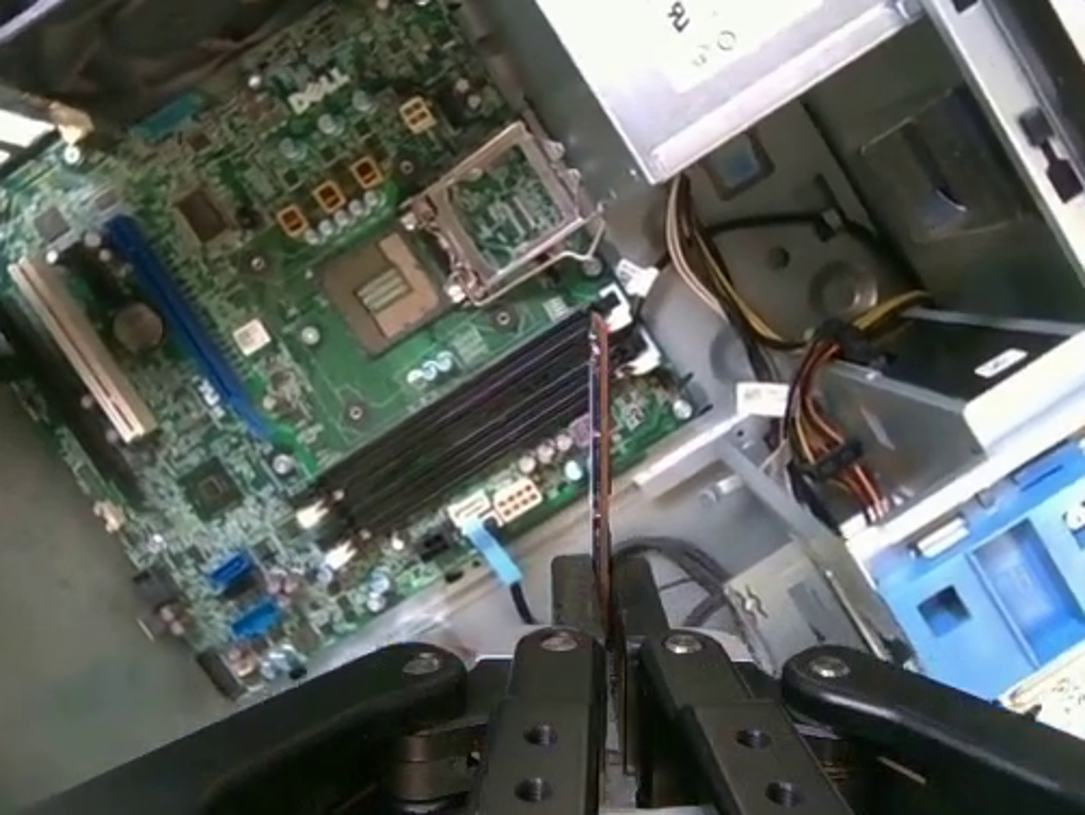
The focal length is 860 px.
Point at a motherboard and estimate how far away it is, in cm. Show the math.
Pixel: (288, 310)
Edge pixels: (82, 484), (575, 176)
Apparent span = √((575 - 82)² + (484 - 176)²) = 581 px
True span ≈ 25.0 cm
Distance = focal length × true span / apparent span = 860 × 25.0 / 581 = 37.0 cm
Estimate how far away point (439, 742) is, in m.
0.103
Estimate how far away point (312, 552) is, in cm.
37.3
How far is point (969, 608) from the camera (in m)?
0.217
